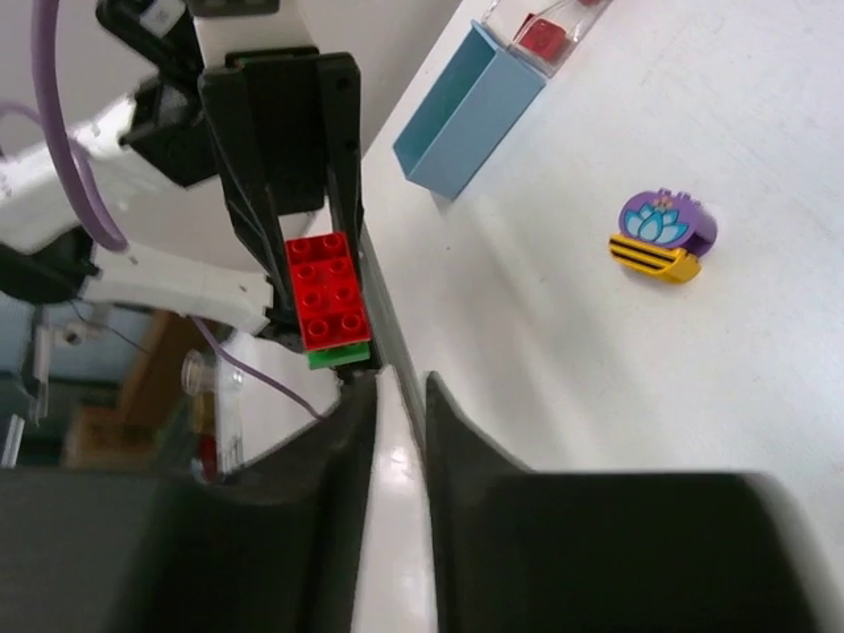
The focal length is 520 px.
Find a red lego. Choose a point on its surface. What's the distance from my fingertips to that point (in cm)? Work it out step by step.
Where the fingertips would meet: pixel (400, 381), depth ≈ 14.9 cm
Red lego: pixel (326, 290), depth ≈ 26.1 cm
Ahead = object depth - fingertip depth = 26.1 - 14.9 = 11.2 cm
Right of the fingertips ≈ -4.2 cm
Down from the fingertips ≈ -3.3 cm
Total distance = √(ahead² + right² + down²) = √(11.2² + (-4.2)² + (-3.3)²) = 12.4 cm
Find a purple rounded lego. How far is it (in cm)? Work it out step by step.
Position in the image: (663, 218)
Opposite edges: (624, 208), (716, 231)
Size in the image = √((716 - 624)² + (231 - 208)²) = 95 px
Real size ≈ 6.7 cm
Distance from the camera = focal length · real size / size in the image = 520 · 6.7 / 95 = 36.7 cm
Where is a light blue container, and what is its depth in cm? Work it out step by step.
Position in the image: (484, 89)
Opposite edges: (409, 180), (509, 53)
Size in the image = √((509 - 409)² + (180 - 53)²) = 162 px
Real size ≈ 16.4 cm
Distance from the camera = focal length · real size / size in the image = 520 · 16.4 / 162 = 52.6 cm
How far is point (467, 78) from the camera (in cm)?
58.9
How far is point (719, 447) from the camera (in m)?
0.342
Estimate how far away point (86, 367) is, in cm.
430.4
